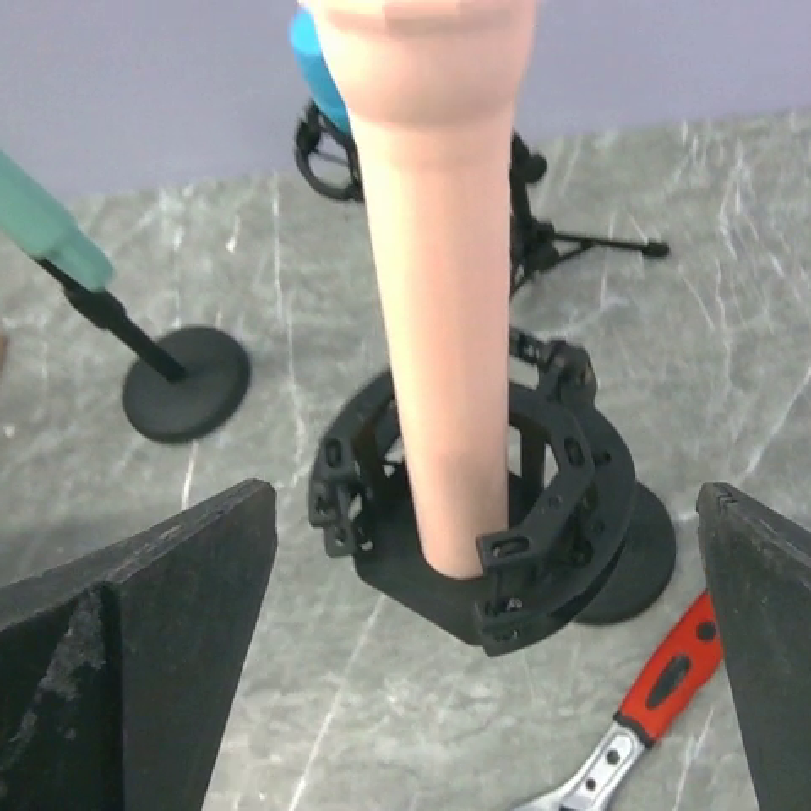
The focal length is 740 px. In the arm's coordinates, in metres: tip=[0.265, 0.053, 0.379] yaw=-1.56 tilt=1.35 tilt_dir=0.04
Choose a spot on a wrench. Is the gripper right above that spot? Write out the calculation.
Wrench: pixel (683, 663)
Going straight down, the gripper lands at: (526, 573)
Error right in the image ≈ 0.060 m
Error up in the image ≈ 0.014 m (measured in the arm's xy plane; from this camera angle, the point appears below the landing spot)
Image right, in the arm's axes = (cos(yaw), sin(yaw)) = (cos(-1.56), sin(-1.56)) = (0.011, -1.000)
Image up, in the arm's axes = (-sin(yaw), cos(yaw)) = (1.000, 0.011)
Move = error right × image right + error up × image up = 0.060 × (0.011, -1.000) + 0.014 × (1.000, 0.011) = (0.015, -0.060) m
Goal = tip + move = (0.265, 0.053) + (0.015, -0.060) = (0.280, -0.007) m
Distance to move = √(0.015² + (-0.060)²) = 0.062 m
Lined up (within 0.02 m)? 0.062 ≥ 0.02, so no
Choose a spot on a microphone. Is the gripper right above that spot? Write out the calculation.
Microphone: pixel (325, 122)
Going straight down, the gripper lands at: (526, 573)
Error right in the image ≈ -0.119 m
Error up in the image ≈ 0.276 m
Image right, in the arm's axes = (cos(yaw), sin(yaw)) = (cos(-1.56), sin(-1.56)) = (0.011, -1.000)
Image up, in the arm's axes = (-sin(yaw), cos(yaw)) = (1.000, 0.011)
Move = error right × image right + error up × image up = -0.119 × (0.011, -1.000) + 0.276 × (1.000, 0.011) = (0.275, 0.122) m
Goal = tip + move = (0.265, 0.053) + (0.275, 0.122) = (0.540, 0.175) m
Distance to move = √(0.275² + 0.122²) = 0.301 m
Lined up (within 0.02 m)? 0.301 ≥ 0.02, so no
